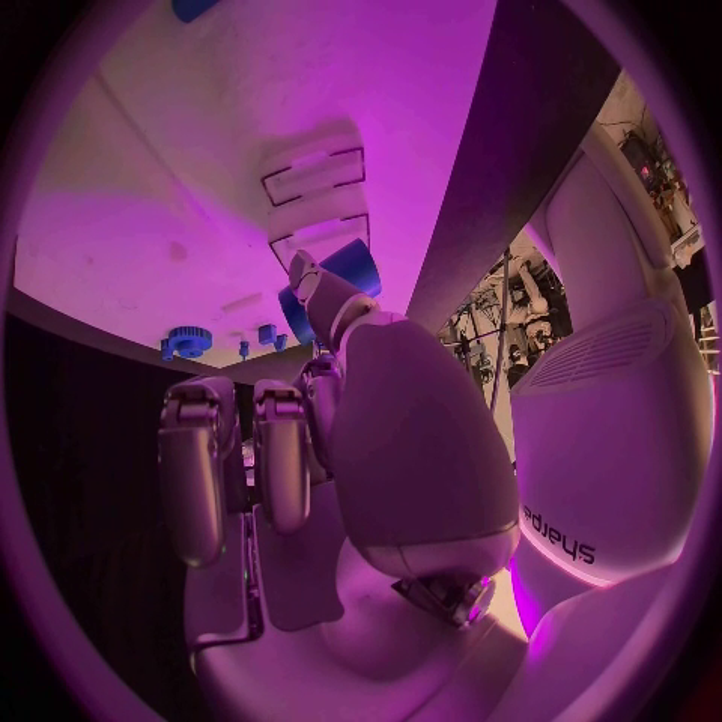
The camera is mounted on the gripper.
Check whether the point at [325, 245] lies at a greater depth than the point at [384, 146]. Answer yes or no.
Yes.
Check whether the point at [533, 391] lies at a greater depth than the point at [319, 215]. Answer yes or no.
Yes.
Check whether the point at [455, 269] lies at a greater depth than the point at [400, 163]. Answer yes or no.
Yes.
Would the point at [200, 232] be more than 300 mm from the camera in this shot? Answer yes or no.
No.
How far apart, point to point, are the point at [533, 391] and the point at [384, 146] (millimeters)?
233
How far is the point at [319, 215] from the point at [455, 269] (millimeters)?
198
